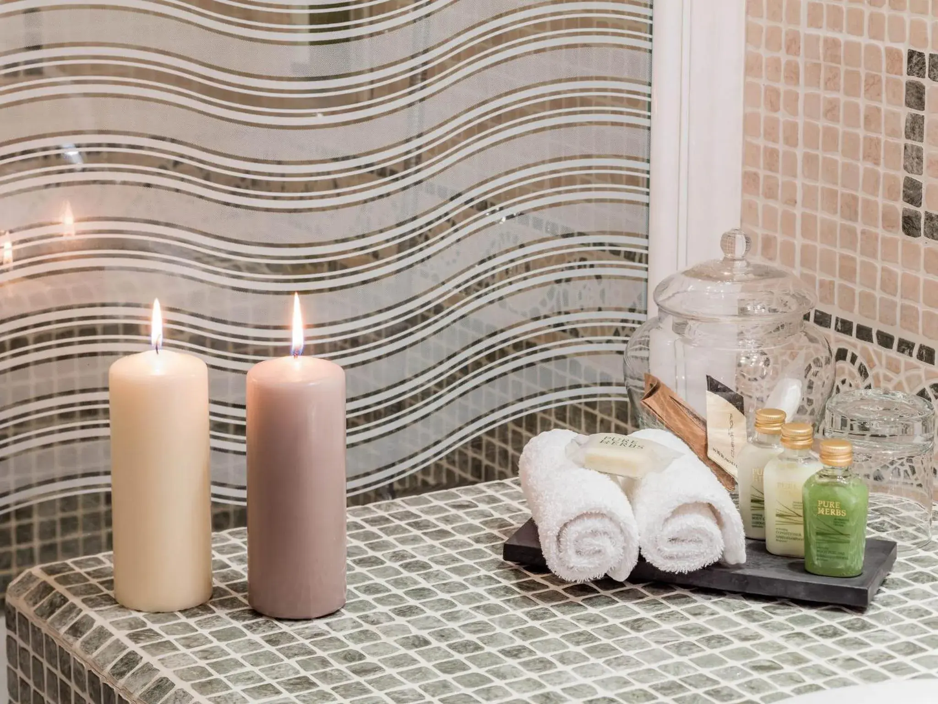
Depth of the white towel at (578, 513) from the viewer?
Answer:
~149.5 centimeters
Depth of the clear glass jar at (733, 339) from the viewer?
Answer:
~170.1 centimeters
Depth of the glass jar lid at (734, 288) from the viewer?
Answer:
~167.5 centimeters
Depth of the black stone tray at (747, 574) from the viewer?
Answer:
~152.1 centimeters
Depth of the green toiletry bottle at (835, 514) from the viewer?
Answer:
~149.2 centimeters
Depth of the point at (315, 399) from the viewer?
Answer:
~145.2 centimeters
